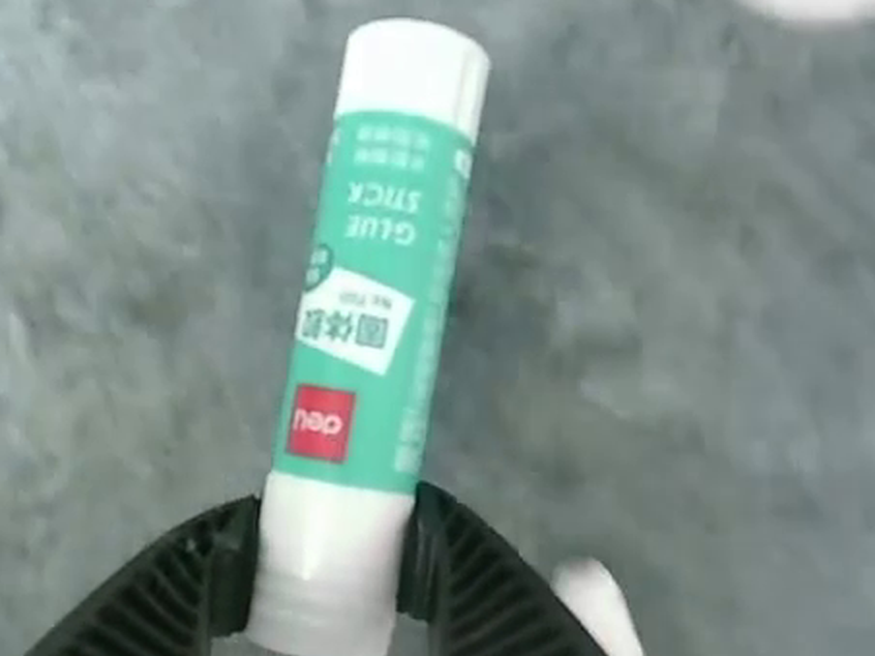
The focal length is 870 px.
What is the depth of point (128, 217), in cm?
14.3
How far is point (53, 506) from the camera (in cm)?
14.8
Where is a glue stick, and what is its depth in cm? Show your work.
Pixel: (370, 320)
Edges: (295, 328), (438, 353)
Apparent size = sqrt((438 - 295)^2 + (353 - 328)^2) = 145 px
True size: about 2.1 cm
Depth = focal length * true size / apparent size = 870 * 2.1 / 145 = 12.6 cm
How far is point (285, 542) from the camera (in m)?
0.12
